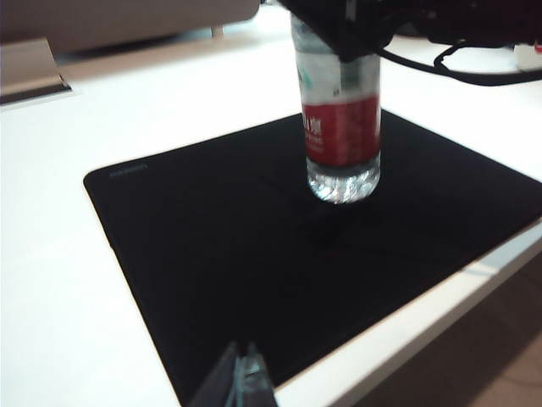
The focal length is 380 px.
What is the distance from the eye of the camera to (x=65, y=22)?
0.63 metres

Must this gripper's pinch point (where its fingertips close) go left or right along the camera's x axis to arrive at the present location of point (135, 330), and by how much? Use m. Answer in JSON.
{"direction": "left", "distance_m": 0.080}

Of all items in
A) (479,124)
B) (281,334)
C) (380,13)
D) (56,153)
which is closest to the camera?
(380,13)

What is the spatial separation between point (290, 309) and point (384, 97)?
1.282 feet

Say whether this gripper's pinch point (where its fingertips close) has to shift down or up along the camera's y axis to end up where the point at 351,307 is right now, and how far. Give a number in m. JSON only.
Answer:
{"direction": "down", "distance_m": 0.029}

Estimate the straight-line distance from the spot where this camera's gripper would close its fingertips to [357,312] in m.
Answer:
0.17

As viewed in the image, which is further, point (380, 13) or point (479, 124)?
point (479, 124)

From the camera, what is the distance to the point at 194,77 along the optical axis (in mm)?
608

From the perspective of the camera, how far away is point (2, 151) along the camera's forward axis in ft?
1.40

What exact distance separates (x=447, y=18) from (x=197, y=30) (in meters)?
0.71

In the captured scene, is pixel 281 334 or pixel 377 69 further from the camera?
pixel 377 69

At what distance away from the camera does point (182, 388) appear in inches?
8.31

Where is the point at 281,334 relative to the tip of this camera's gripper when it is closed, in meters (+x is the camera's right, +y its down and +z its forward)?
(0.011, 0.041, 0.140)

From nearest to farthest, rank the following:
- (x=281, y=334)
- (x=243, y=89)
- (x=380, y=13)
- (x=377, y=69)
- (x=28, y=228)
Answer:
(x=380, y=13) → (x=281, y=334) → (x=377, y=69) → (x=28, y=228) → (x=243, y=89)

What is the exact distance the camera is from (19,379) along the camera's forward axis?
0.712 ft

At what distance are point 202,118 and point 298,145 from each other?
14.3 centimetres

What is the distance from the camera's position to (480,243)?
11.69 inches

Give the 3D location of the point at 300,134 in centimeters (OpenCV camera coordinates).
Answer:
(2.6, -8.2, 44.7)

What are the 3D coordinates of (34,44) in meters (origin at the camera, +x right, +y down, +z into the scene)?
(-0.370, -0.243, 0.584)

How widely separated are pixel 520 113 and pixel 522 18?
1.127 feet

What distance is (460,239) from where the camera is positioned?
0.30 m

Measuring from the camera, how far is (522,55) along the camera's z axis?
613 mm

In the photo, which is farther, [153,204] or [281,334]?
[153,204]

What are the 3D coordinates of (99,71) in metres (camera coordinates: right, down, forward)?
(-0.294, -0.218, 0.635)

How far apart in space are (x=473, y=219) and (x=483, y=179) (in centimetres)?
6.8

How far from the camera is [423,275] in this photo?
27.2 centimetres

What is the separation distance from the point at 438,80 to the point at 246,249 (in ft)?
1.51
